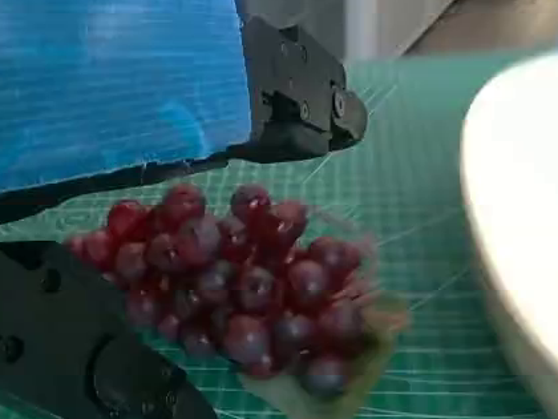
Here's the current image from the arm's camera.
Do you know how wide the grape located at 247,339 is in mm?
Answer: 16 mm.
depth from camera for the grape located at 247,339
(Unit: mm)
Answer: 186 mm.
